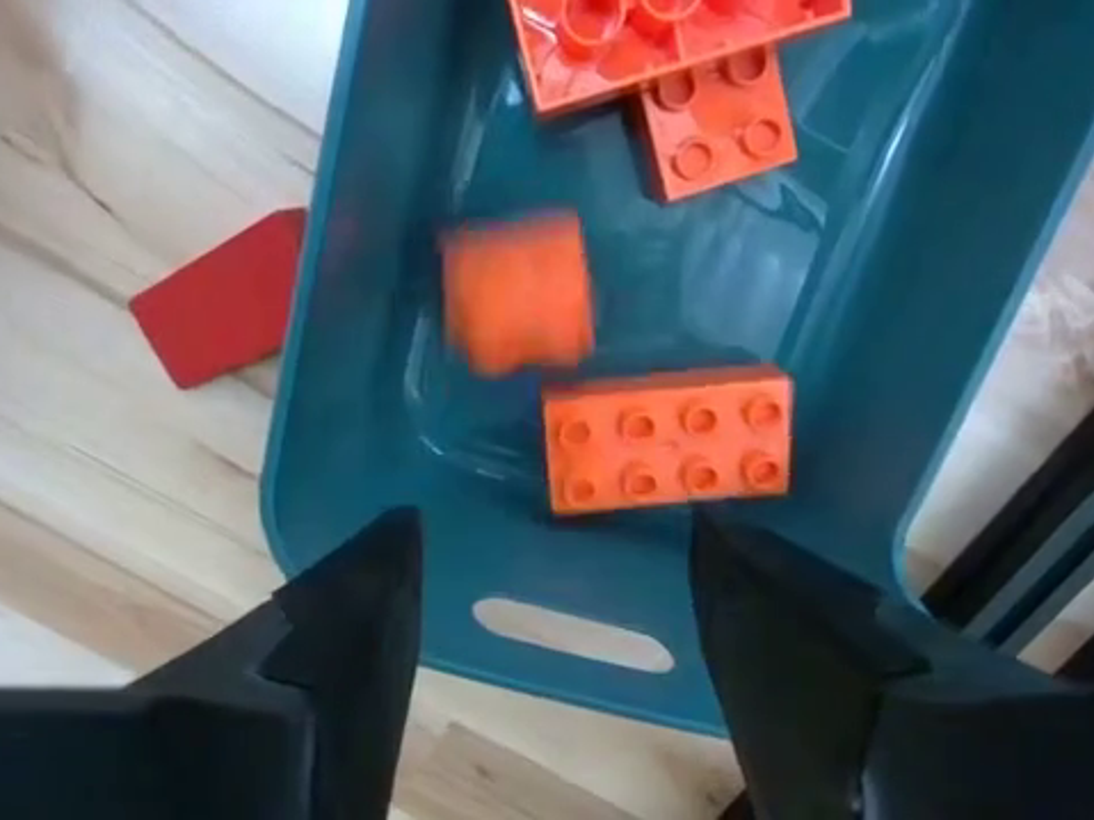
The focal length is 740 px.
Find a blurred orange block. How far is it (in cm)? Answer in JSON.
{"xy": [519, 288], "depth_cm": 17.2}
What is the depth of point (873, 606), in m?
0.072
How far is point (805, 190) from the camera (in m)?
0.195
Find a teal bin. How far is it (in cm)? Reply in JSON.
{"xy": [1017, 295], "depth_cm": 15.4}
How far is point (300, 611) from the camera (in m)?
0.072
